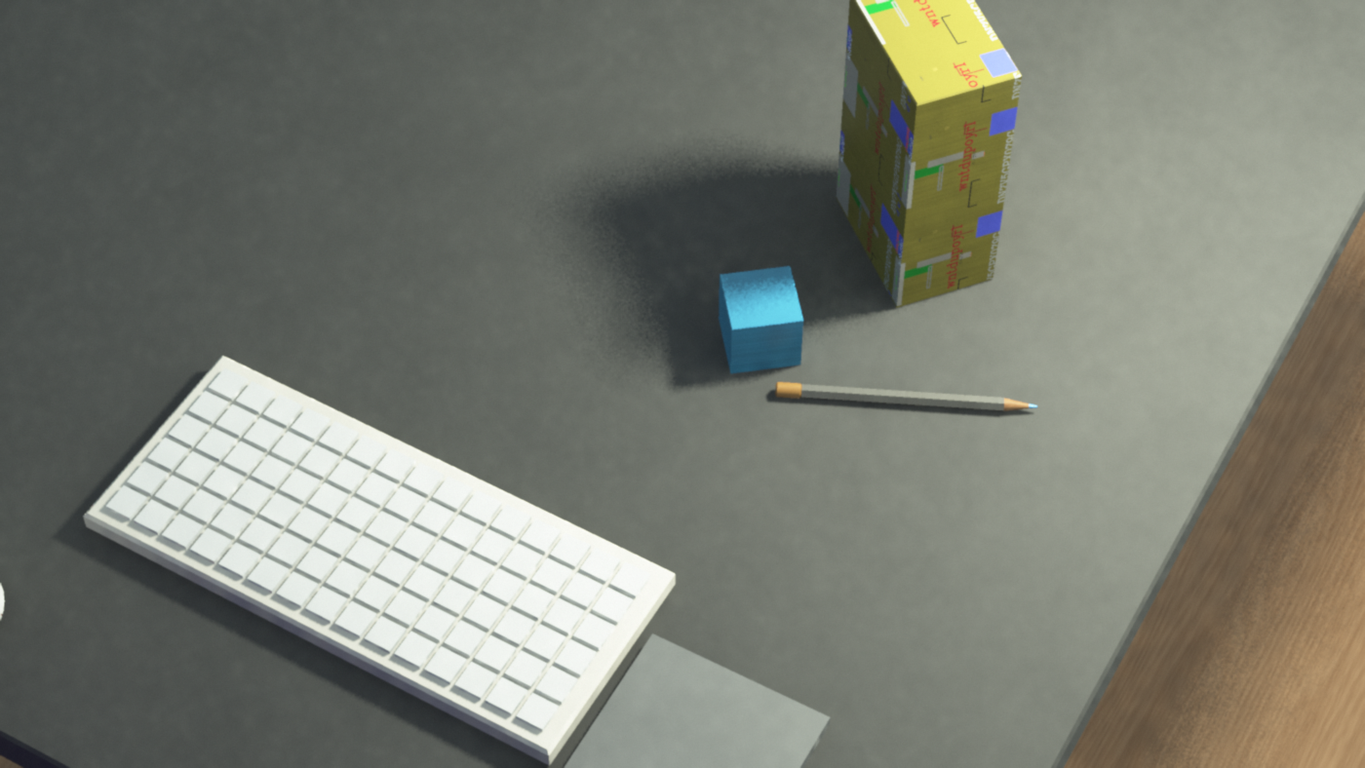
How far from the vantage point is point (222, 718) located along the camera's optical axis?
4.686 feet

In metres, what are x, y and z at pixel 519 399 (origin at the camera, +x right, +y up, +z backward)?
(-0.094, -0.009, -1.557)

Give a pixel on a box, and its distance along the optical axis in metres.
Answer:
(925, 142), 1.488 metres

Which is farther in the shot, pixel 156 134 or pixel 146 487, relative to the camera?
pixel 156 134

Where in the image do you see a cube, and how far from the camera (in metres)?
[760, 320], 1.540 metres

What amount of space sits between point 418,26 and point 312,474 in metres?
0.365

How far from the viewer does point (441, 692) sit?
1422 millimetres

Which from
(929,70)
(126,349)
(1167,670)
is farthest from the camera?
(1167,670)

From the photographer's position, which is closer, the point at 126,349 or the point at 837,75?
the point at 126,349

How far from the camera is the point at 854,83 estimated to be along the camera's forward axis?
5.090 feet

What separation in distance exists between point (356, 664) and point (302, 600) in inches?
1.79

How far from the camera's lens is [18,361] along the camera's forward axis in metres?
1.574

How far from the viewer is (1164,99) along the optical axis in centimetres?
170.1

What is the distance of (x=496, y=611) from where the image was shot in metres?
1.449

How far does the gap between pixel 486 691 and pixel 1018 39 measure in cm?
58.6

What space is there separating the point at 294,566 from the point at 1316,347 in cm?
127.6

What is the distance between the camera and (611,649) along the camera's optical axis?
4.718 feet

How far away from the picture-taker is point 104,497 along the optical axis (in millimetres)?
1498

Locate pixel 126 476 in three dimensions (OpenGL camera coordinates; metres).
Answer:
(-0.309, -0.051, -1.507)
